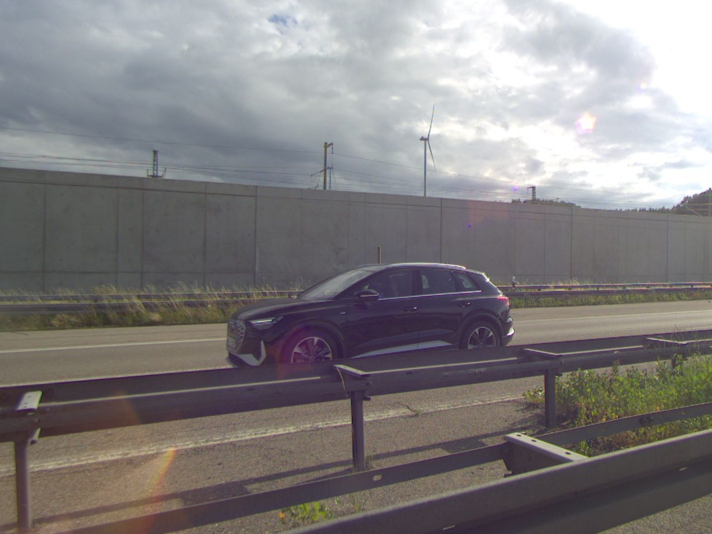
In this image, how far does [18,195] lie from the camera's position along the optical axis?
21.1m

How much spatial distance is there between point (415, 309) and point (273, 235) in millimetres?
17935

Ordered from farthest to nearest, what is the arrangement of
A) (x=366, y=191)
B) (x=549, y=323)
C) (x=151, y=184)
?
(x=366, y=191), (x=151, y=184), (x=549, y=323)

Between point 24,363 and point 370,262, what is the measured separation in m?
19.0

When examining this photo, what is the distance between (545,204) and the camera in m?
31.7

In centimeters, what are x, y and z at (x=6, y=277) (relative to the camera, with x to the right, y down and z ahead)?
(-1272, 36, 2098)

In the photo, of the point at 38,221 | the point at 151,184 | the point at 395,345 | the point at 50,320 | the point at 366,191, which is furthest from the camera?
the point at 366,191

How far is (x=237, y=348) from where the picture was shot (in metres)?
10.2

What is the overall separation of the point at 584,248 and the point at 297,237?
19.4m

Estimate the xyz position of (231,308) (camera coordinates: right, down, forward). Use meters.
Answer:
(-4.08, 1.31, 18.10)

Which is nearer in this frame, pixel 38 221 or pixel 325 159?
pixel 38 221

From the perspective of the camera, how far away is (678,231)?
37.3 metres

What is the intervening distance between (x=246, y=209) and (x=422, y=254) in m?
9.43

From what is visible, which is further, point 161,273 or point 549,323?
point 161,273

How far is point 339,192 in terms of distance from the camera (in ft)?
85.9

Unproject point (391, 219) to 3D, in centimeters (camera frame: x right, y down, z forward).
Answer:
(190, -239, 2735)

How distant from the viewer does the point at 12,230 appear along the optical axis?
21.0 m

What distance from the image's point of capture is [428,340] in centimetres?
775

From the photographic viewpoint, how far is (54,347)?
1062 cm

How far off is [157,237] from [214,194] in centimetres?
288

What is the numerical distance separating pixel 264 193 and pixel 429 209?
8904mm

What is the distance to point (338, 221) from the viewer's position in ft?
85.8
